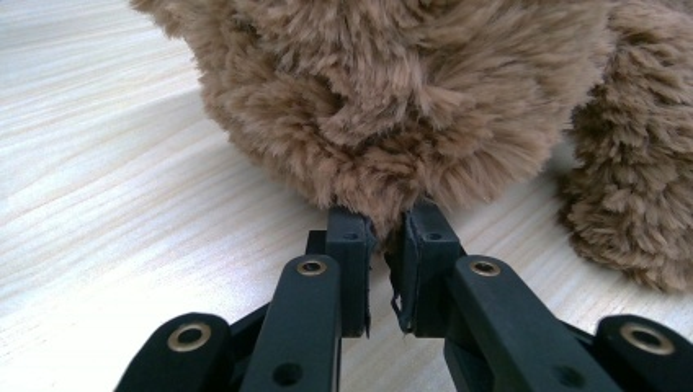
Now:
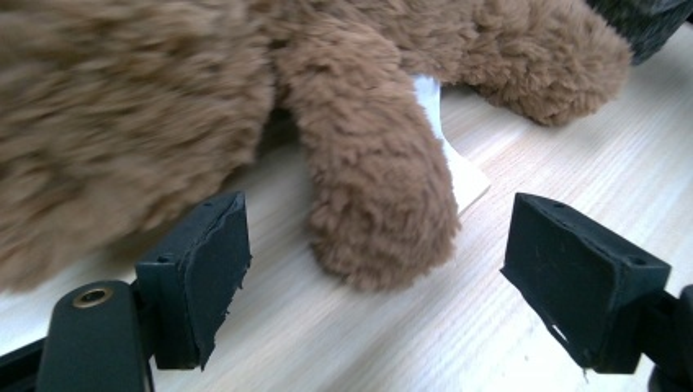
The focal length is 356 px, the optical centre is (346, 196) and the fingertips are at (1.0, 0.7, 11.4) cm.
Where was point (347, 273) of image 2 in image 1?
[645, 268]
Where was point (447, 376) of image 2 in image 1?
out of view
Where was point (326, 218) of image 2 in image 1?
[628, 201]
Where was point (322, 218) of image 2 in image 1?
[622, 201]
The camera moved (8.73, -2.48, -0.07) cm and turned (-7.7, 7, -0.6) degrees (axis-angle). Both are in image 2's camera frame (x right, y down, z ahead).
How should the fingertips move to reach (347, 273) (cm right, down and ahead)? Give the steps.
Same point in image 1: (645, 268)
Lens distortion: small
With the camera's turn undone = (645, 268) rotated by (7.7, -7, 0.6) degrees = (573, 218)
Shift in x = 573 − 347 = 226 px
Pixels from centre = 573 − 346 = 227 px
Depth = (focal length × move right − pixels from centre × move ahead) ÷ shift = (356 × 8.73 − 227 × (-0.07)) ÷ 226 = (3107.88 − (-15.89)) ÷ 226 = 3123.77 ÷ 226 = 13.8 cm
Right of the camera = (x − centre x) × depth ÷ focal length = (347 − 346) × 13.8 ÷ 356 = 0.0 cm
Down from the camera = (y − centre y) × depth ÷ focal length = (273 − 196) × 13.8 ÷ 356 = 3.0 cm
From the fingertips = (right, down, depth) − fingertips = (0.0, 3.0, 13.8) − (1.0, 0.7, 11.4) = (-1.0, 2.3, 2.4) cm
Between the fingers? no
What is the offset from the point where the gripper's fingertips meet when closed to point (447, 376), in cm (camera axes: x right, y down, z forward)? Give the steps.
Same point in image 1: out of view, so can't triangulate
Depth by eye ≈ 13.5 cm
Right of the camera = (x − centre x) × depth ÷ focal length = (447 − 346) × 13.5 ÷ 356 = 3.8 cm
Down from the camera = (y − centre y) × depth ÷ focal length = (376 − 196) × 13.5 ÷ 356 = 6.8 cm
From the fingertips = (right, down, depth) − fingertips = (3.8, 6.8, 13.5) − (1.0, 0.7, 11.4) = (2.8, 6.1, 2.1) cm
Between the fingers? no
